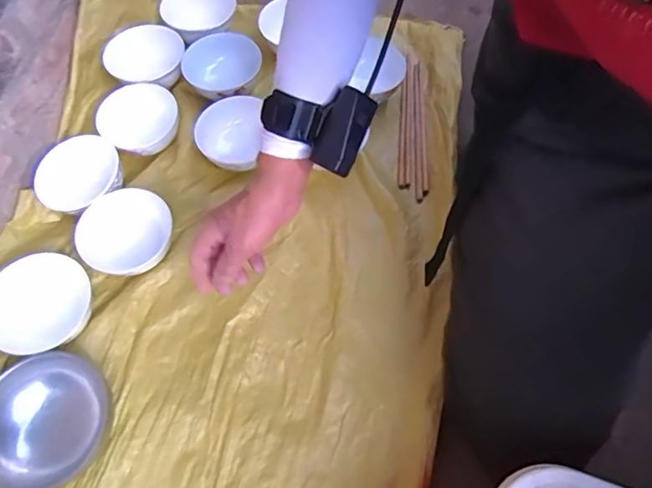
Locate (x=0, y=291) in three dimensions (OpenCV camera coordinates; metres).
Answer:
(-0.364, 0.053, 0.537)

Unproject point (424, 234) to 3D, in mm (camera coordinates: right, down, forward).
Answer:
(128, -13, 622)

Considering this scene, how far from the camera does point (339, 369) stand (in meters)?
0.55

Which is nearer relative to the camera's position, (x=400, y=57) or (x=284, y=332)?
(x=284, y=332)

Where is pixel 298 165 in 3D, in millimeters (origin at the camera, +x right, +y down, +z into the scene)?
(-25, -71, 431)

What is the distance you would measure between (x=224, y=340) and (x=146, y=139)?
296 mm

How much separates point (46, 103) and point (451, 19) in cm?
64.4

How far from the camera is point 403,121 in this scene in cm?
70.9

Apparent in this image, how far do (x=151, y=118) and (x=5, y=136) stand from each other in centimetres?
17.5

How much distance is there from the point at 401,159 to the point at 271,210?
1.008 ft

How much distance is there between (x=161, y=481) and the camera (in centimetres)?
50.2

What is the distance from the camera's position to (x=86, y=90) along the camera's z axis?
2.292 feet

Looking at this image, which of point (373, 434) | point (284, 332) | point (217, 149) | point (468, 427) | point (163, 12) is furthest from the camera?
point (163, 12)

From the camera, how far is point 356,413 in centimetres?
52.8

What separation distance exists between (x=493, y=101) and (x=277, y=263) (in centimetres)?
33.2

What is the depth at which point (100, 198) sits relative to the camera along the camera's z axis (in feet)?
1.96

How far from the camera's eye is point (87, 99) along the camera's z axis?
70.7cm

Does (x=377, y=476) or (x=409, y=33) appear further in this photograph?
(x=409, y=33)

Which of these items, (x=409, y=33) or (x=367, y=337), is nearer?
(x=367, y=337)

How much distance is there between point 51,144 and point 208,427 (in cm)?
44.4

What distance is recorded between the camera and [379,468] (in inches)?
19.64

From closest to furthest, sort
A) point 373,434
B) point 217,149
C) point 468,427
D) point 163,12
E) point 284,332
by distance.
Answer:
1. point 468,427
2. point 373,434
3. point 284,332
4. point 217,149
5. point 163,12

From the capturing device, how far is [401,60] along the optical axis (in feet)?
2.44
